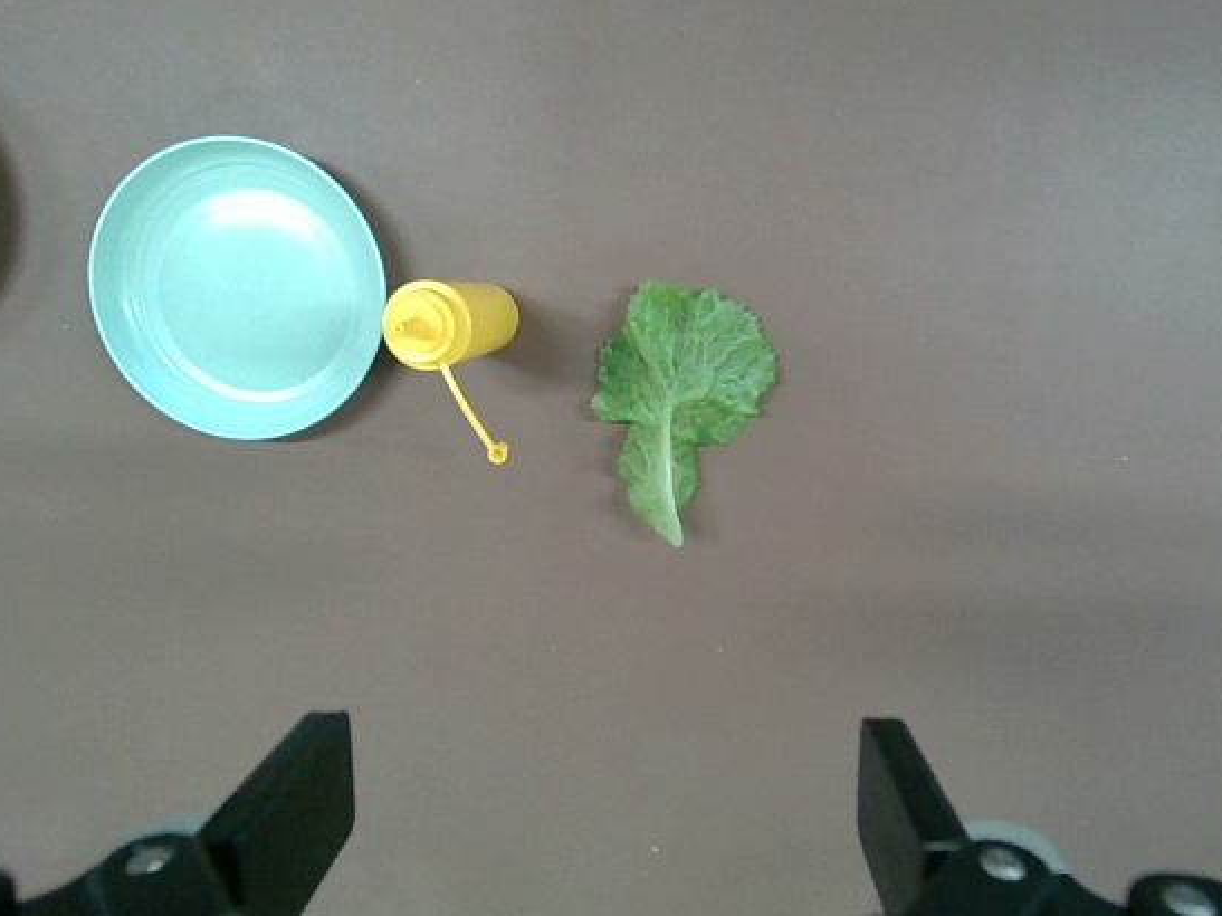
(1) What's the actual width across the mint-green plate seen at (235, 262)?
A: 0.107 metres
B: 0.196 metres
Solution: B: 0.196 metres
